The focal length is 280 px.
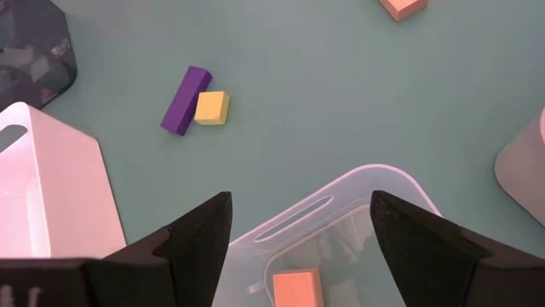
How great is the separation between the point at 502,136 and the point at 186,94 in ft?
0.938

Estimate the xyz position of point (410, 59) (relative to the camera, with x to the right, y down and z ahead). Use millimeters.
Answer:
(123, -86, 245)

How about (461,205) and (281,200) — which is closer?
(461,205)

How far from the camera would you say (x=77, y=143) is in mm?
302

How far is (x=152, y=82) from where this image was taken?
345mm

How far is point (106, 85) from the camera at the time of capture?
0.374 meters

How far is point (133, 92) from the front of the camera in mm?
352

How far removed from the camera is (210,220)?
80 millimetres

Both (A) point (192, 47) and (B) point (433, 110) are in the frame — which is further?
(A) point (192, 47)

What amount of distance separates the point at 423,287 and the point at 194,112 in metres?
0.276

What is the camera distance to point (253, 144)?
0.895 ft

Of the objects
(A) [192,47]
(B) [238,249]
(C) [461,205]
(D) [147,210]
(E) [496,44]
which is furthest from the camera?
(A) [192,47]

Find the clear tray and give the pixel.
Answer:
(341,213)

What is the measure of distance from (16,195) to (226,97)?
11.49 inches

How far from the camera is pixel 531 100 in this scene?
0.674ft

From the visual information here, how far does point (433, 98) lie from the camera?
229 millimetres

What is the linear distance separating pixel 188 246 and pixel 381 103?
0.726 ft

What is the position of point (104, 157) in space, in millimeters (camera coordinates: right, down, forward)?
(-207, 2, 336)
